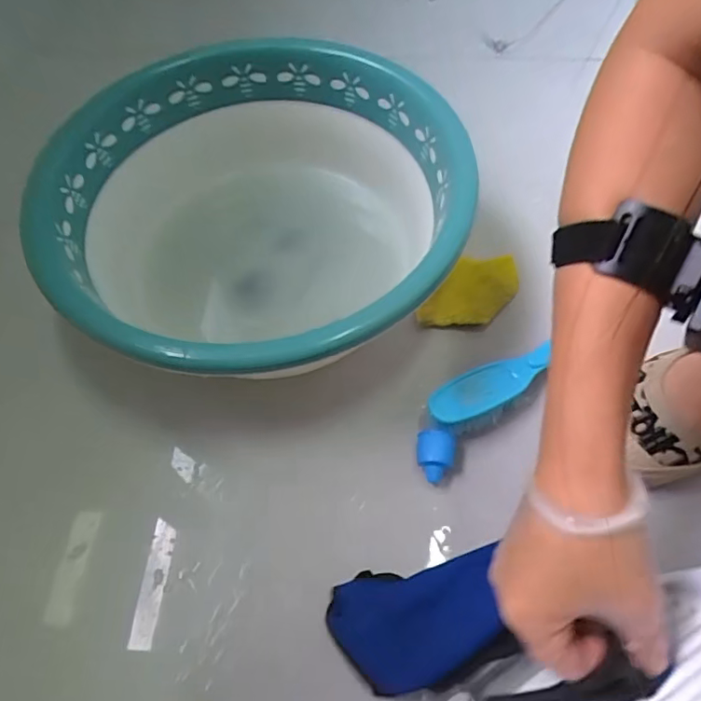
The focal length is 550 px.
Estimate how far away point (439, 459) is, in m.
0.44
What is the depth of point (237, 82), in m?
0.45
